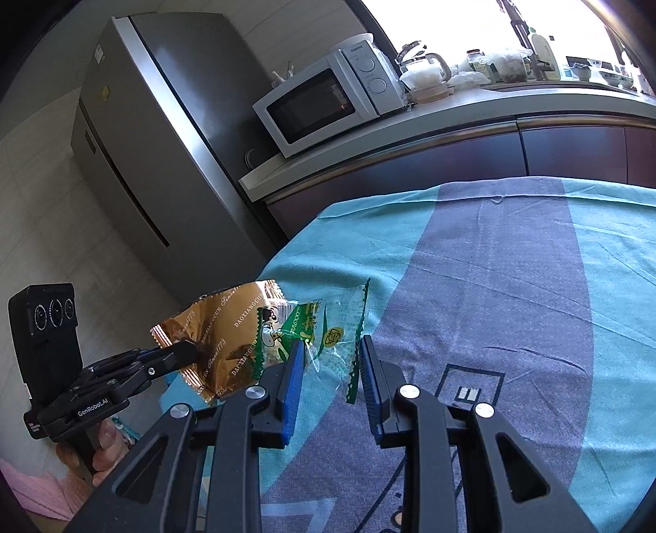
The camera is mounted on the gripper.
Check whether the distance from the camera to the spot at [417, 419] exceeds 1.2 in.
yes
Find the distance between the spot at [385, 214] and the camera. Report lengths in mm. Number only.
332
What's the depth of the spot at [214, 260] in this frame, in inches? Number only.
35.0
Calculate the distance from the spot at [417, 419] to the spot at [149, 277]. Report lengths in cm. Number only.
160.7
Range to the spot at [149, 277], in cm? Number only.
122.7
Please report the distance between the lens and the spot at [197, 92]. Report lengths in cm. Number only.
56.4
